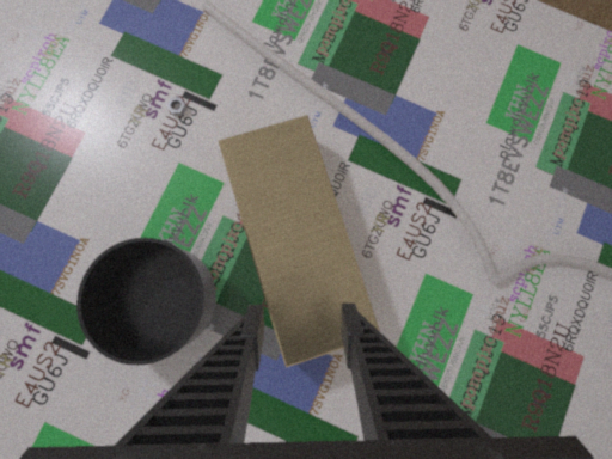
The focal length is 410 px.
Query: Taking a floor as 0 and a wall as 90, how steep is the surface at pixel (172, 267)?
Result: approximately 0°
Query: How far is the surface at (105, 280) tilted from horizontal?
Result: approximately 88°
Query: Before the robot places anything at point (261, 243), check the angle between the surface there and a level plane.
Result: approximately 0°
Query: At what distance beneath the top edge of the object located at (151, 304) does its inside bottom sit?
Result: approximately 2.9 cm
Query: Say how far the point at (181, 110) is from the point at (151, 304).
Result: approximately 11.4 cm
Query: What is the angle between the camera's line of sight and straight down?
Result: approximately 8°
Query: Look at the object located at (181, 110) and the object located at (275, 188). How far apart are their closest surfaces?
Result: approximately 3.8 cm
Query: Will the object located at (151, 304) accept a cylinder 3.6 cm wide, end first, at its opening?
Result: yes
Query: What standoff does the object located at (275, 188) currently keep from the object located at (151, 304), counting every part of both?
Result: approximately 2.7 cm
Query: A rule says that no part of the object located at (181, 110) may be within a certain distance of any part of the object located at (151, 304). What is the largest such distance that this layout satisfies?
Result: approximately 7.9 cm
